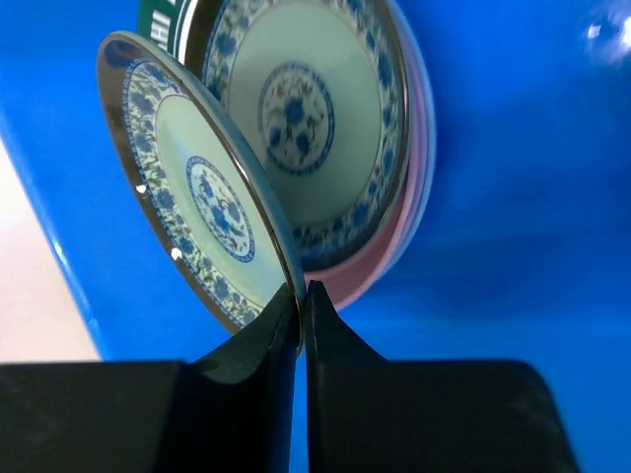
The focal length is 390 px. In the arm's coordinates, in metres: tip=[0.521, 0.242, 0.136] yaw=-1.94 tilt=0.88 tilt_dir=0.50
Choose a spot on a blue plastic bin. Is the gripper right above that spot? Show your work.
Blue plastic bin: at (513, 197)
Going straight down, the gripper lands at: (373, 255)
Error right in the picture ≈ 0.041 m
Error up in the picture ≈ 0.024 m
Picture right, in the arm's axes = (cos(yaw), sin(yaw)) = (cos(-1.94), sin(-1.94)) = (-0.361, -0.933)
Picture up, in the arm's axes = (-sin(yaw), cos(yaw)) = (0.933, -0.361)
Move = error right × picture right + error up × picture up = 0.041 × (-0.361, -0.933) + 0.024 × (0.933, -0.361) = (0.008, -0.047) m
New position = tip + move = (0.521, 0.242) + (0.008, -0.047) = (0.529, 0.195) m
Length of the move = √(0.008² + (-0.047)²) = 0.048 m
Lined up (within 0.02 m)? 0.048 ≥ 0.02, so no
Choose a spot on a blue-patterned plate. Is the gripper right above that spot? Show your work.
Blue-patterned plate: at (192, 197)
Going straight down, the gripper lands at: (373, 255)
Error right in the picture ≈ -0.084 m
Error up in the picture ≈ 0.021 m
Picture right, in the arm's axes = (cos(yaw), sin(yaw)) = (cos(-1.94), sin(-1.94)) = (-0.361, -0.933)
Picture up, in the arm's axes = (-sin(yaw), cos(yaw)) = (0.933, -0.361)
Move = error right × picture right + error up × picture up = -0.084 × (-0.361, -0.933) + 0.021 × (0.933, -0.361) = (0.050, 0.071) m
New position = tip + move = (0.521, 0.242) + (0.050, 0.071) = (0.571, 0.313) m
Length of the move = √(0.050² + 0.071²) = 0.087 m
Lined up (within 0.02 m)? 0.087 ≥ 0.02, so no
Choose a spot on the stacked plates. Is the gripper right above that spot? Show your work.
Stacked plates: at (315, 108)
Going straight down, the gripper lands at: (373, 255)
Error right in the picture ≈ -0.037 m
Error up in the picture ≈ 0.064 m
Picture right, in the arm's axes = (cos(yaw), sin(yaw)) = (cos(-1.94), sin(-1.94)) = (-0.361, -0.933)
Picture up, in the arm's axes = (-sin(yaw), cos(yaw)) = (0.933, -0.361)
Move = error right × picture right + error up × picture up = -0.037 × (-0.361, -0.933) + 0.064 × (0.933, -0.361) = (0.073, 0.011) m
New position = tip + move = (0.521, 0.242) + (0.073, 0.011) = (0.594, 0.253) m
Length of the move = √(0.073² + 0.011²) = 0.074 m
Lined up (within 0.02 m)? 0.074 ≥ 0.02, so no
